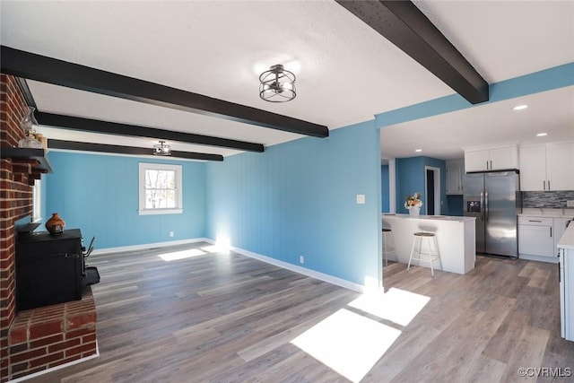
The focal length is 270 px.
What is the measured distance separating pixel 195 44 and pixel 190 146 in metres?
4.14

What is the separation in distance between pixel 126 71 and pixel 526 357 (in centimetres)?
400

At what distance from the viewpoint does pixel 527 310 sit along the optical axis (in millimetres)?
2992

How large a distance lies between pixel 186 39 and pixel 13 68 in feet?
4.11

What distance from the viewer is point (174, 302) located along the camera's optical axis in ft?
11.3

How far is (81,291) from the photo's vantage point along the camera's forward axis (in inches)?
102

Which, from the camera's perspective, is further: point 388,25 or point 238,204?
point 238,204

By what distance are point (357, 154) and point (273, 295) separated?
7.34 ft

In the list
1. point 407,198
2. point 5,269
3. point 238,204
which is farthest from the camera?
point 238,204

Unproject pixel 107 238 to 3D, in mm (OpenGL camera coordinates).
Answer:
(-4173, -1082, -6277)

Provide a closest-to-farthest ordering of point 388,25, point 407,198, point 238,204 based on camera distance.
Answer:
point 388,25 < point 407,198 < point 238,204

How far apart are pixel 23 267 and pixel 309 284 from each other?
3210 mm

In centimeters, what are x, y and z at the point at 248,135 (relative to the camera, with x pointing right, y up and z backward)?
(-66, 96, -469)

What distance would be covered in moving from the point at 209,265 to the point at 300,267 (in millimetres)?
1780

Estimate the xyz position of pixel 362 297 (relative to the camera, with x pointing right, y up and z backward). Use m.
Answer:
(0.99, -1.38, -3.54)

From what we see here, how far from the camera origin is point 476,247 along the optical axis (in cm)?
571

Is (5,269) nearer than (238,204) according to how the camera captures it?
Yes

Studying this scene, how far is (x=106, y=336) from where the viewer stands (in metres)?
2.62

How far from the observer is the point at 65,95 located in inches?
108

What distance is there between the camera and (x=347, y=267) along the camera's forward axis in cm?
391

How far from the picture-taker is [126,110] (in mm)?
3262

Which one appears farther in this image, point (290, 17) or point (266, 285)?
point (266, 285)

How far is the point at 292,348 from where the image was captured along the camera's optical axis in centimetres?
238
